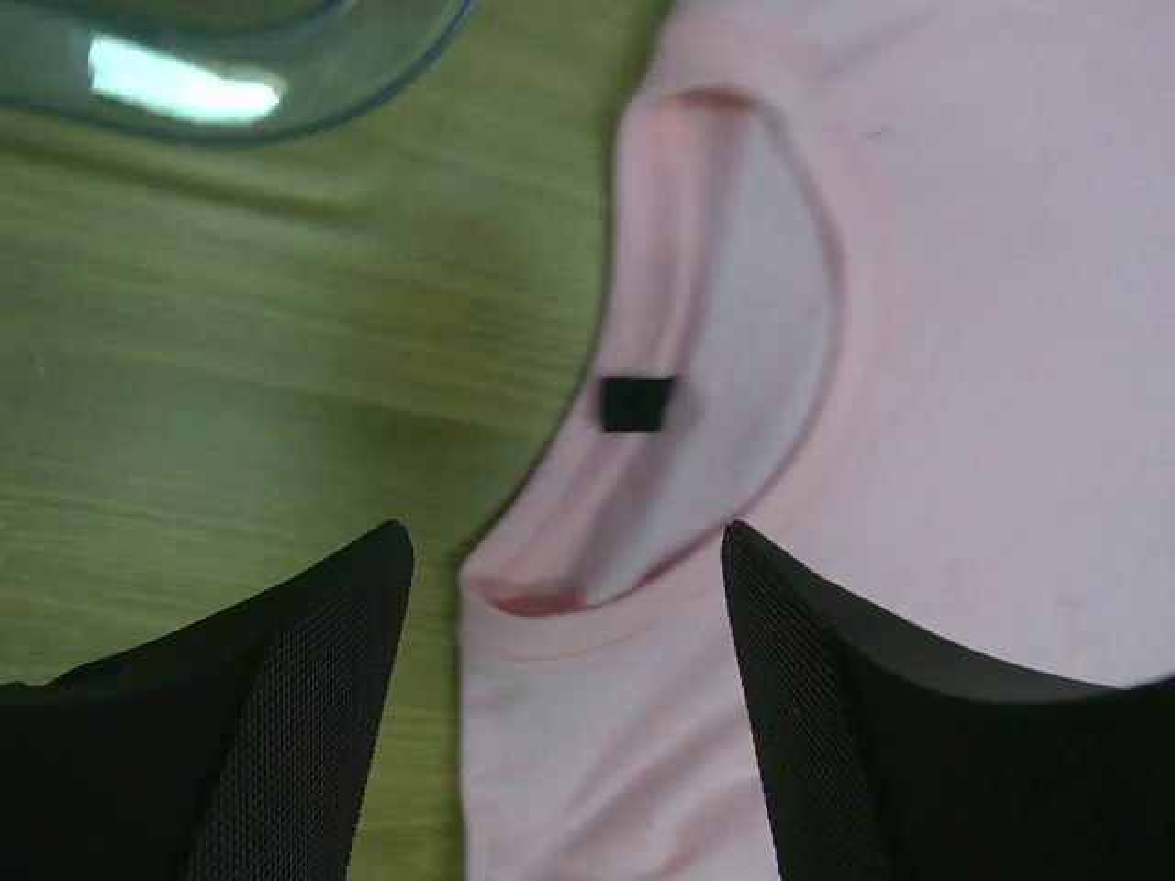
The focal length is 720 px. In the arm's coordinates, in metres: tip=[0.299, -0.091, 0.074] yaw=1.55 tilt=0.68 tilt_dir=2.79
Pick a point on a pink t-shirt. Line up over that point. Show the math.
Pink t-shirt: pixel (895, 252)
Where the gripper would land: (521, 456)
Error right in the image ~ 0.115 m
Error up in the image ~ 0.056 m
Image right, in the arm's axes = (cos(yaw), sin(yaw)) = (cos(1.55), sin(1.55)) = (0.021, 1.000)
Image up, in the arm's axes = (-sin(yaw), cos(yaw)) = (-1.000, 0.021)
Move = error right * image right + error up * image up = 0.115 * (0.021, 1.000) + 0.056 * (-1.000, 0.021) = (-0.054, 0.116) m
New position = tip + move = (0.299, -0.091) + (-0.054, 0.116) = (0.245, 0.025) m
Distance to move = sqrt((-0.054)**2 + 0.116**2) = 0.128 m
Already lined up (within 0.02 m)? 0.128 >= 0.02, so no
